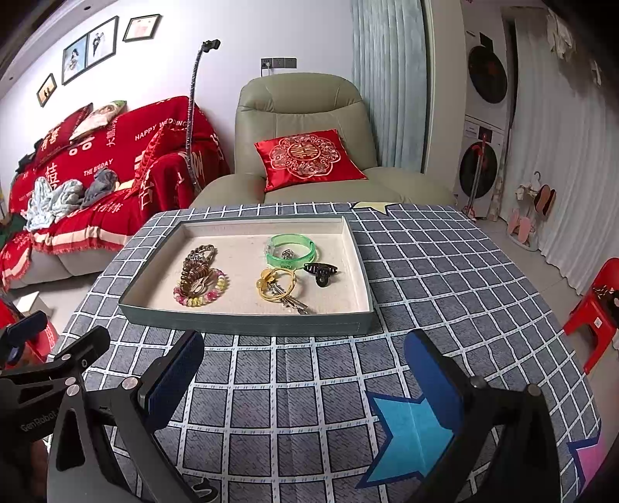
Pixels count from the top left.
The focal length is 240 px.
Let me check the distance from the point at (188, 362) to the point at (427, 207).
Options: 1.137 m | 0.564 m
0.564 m
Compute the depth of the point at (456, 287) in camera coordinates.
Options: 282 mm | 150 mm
282 mm
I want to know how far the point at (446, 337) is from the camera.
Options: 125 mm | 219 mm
219 mm
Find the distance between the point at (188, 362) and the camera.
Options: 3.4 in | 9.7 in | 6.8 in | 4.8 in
3.4 in
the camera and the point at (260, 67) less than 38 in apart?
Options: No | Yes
No
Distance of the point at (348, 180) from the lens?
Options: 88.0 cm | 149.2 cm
88.0 cm
